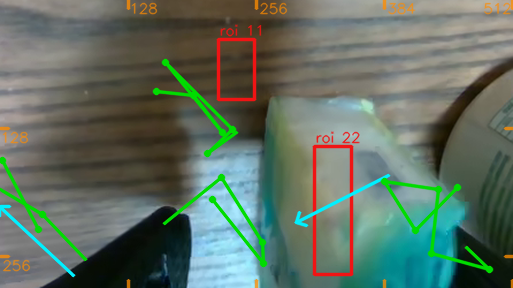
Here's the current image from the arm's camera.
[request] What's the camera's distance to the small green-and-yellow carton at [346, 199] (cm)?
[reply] 6.1 centimetres
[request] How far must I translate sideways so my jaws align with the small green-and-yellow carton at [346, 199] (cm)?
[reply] right by 0.9 centimetres
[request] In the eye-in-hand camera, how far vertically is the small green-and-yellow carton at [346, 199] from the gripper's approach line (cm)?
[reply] up by 3.0 centimetres
